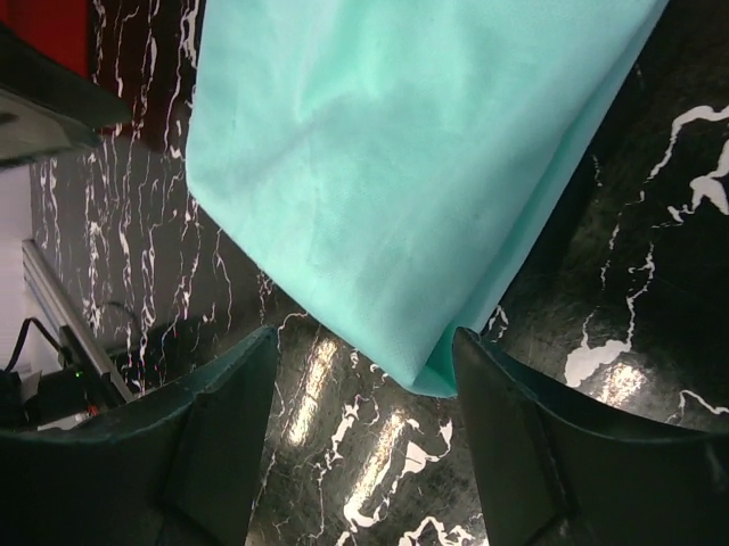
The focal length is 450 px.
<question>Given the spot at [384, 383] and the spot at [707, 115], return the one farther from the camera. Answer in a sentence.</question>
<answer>Between the spot at [384, 383] and the spot at [707, 115], the greater distance from the camera belongs to the spot at [384, 383].</answer>
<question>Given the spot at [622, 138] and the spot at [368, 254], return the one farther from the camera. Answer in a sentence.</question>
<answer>Between the spot at [622, 138] and the spot at [368, 254], the greater distance from the camera belongs to the spot at [368, 254].</answer>
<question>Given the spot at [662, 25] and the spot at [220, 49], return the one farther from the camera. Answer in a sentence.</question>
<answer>Between the spot at [662, 25] and the spot at [220, 49], the greater distance from the camera belongs to the spot at [220, 49].</answer>
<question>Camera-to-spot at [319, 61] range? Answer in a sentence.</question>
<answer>The photo places the spot at [319, 61] at a depth of 213 millimetres.</answer>
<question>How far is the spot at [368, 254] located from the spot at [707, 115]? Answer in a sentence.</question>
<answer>The spot at [707, 115] lies at a distance from the spot at [368, 254] of about 119 millimetres.</answer>
